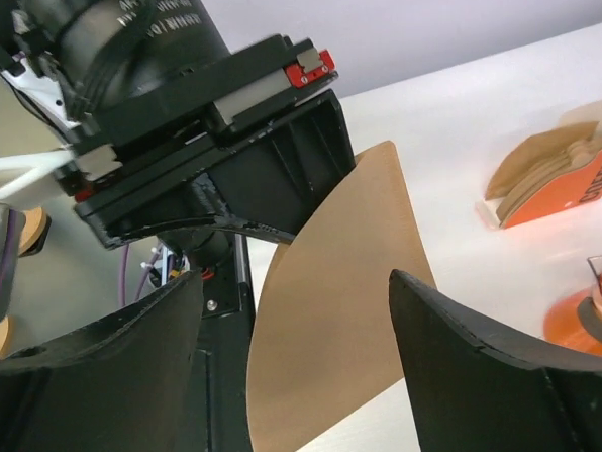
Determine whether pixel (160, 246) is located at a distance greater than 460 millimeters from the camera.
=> yes
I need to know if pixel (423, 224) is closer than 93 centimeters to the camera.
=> yes
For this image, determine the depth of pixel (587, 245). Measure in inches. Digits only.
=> 18.9
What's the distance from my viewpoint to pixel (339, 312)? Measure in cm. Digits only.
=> 17.0
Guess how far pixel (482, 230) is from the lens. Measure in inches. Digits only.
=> 20.5
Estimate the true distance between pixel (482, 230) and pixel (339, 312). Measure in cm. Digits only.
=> 41.8
